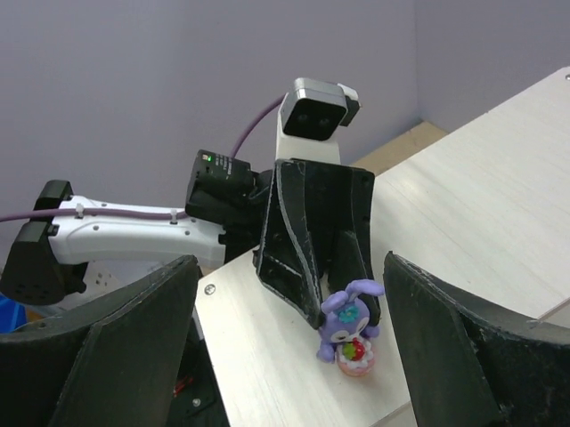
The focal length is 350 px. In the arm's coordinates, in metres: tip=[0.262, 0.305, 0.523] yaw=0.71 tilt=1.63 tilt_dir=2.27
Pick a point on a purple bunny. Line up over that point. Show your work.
Purple bunny: at (347, 319)
Going straight down, the gripper lands at: (343, 366)
Error right in the image ≈ 0.011 m
Error up in the image ≈ 0.014 m
Image right, in the arm's axes = (cos(yaw), sin(yaw)) = (cos(0.71), sin(0.71)) = (0.758, 0.652)
Image up, in the arm's axes = (-sin(yaw), cos(yaw)) = (-0.652, 0.758)
Move = error right * image right + error up * image up = 0.011 * (0.758, 0.652) + 0.014 * (-0.652, 0.758) = (-0.001, 0.018) m
Goal = tip + move = (0.262, 0.305) + (-0.001, 0.018) = (0.261, 0.323) m
Distance to move = sqrt((-0.001)^2 + 0.018^2) = 0.018 m
Lined up to begin with (within 0.02 m)? 0.018 < 0.02, so yes
